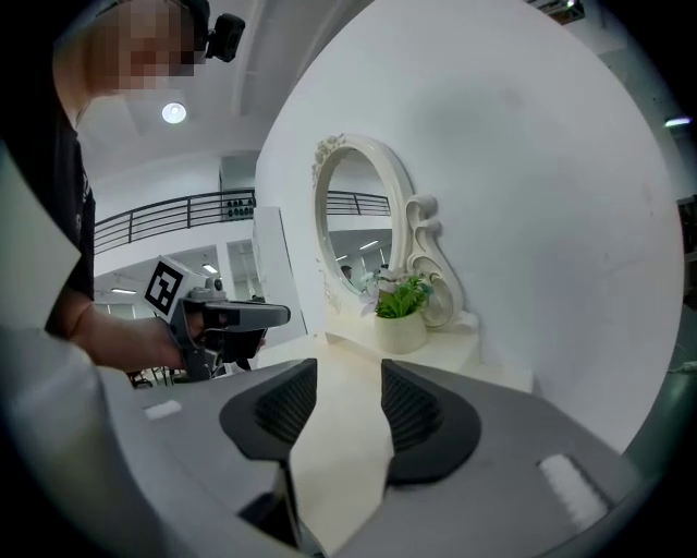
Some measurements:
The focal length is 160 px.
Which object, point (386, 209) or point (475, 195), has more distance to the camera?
Point (386, 209) lies farther out.
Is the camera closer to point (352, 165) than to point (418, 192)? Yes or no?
No
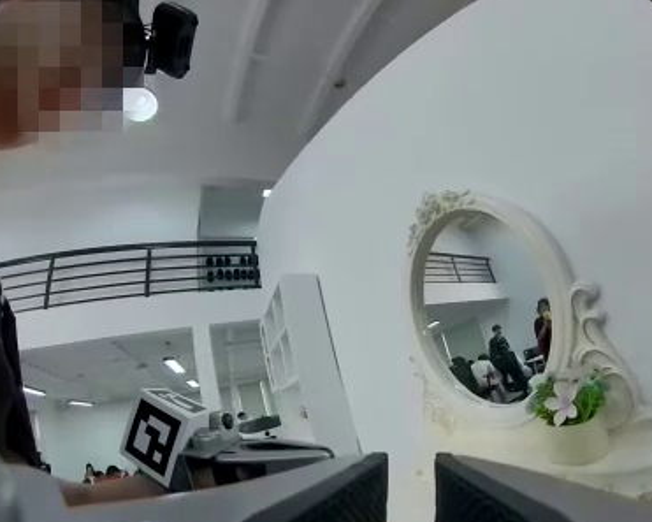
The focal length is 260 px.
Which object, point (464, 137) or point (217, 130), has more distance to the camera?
Point (217, 130) lies farther out.
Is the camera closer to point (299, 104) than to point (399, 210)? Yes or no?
No
